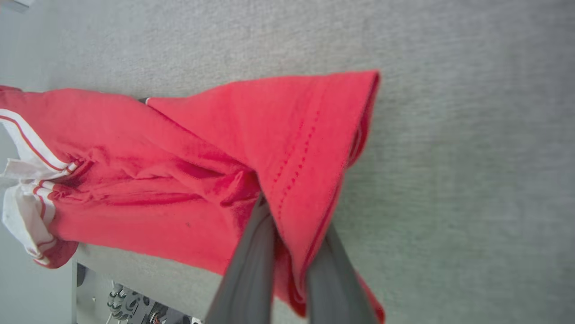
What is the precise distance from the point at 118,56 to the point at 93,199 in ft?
0.450

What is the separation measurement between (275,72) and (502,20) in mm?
105

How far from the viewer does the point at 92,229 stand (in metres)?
0.214

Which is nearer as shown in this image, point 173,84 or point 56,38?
point 173,84

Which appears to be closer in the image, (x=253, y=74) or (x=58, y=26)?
(x=253, y=74)

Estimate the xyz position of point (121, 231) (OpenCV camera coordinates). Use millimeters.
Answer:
(-151, 67, 198)

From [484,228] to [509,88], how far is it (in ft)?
0.195

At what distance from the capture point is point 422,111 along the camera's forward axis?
9.9 centimetres

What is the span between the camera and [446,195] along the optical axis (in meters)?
0.097

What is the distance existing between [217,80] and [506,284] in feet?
0.603

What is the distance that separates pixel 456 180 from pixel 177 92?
177 mm

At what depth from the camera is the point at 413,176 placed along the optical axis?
10.1cm

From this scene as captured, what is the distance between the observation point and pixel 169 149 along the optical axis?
0.503ft

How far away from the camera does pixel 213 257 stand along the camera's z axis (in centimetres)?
16.4

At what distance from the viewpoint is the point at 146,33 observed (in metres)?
0.177

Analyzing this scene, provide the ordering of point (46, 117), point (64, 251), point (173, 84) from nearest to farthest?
point (173, 84) < point (46, 117) < point (64, 251)

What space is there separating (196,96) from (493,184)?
6.38 inches

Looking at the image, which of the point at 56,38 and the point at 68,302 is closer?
the point at 56,38

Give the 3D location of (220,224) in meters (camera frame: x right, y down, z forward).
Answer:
(-0.044, 0.044, 0.148)

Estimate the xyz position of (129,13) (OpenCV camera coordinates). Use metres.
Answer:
(-0.140, -0.130, 0.190)

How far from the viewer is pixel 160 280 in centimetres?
19.5

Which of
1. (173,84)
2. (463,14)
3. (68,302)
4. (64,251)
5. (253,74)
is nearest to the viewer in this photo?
(463,14)

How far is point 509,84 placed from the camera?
8.6 centimetres
